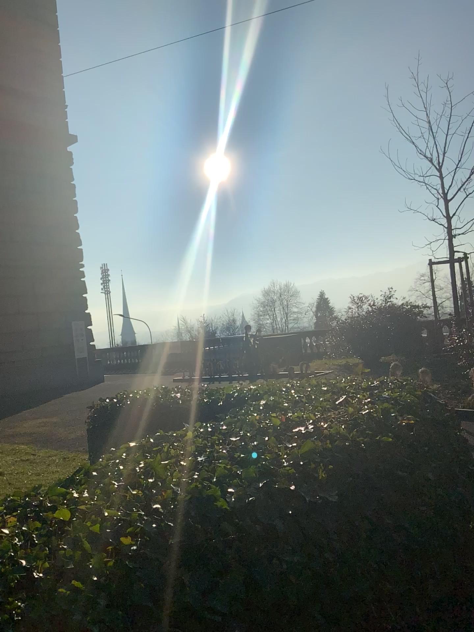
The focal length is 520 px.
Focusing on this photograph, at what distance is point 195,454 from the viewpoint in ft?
6.25

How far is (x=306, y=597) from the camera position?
1.45m

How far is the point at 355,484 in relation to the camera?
6.38 ft

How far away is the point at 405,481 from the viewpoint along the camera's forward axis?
2164 millimetres

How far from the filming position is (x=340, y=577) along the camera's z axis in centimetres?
164

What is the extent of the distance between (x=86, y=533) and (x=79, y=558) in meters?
0.09

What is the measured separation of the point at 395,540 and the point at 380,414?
28.8 inches

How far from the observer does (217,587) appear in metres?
1.25

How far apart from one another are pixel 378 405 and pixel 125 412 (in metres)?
2.57

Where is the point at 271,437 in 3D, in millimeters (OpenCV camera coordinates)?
(139, 498, 2045)

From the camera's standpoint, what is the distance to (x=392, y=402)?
9.10 ft

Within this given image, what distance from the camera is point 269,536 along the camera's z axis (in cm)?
149

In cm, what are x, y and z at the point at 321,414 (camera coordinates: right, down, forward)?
(39, 48, 238)

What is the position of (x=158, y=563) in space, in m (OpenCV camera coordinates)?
(-0.18, 0.59, 1.22)

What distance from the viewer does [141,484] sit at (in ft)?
5.37
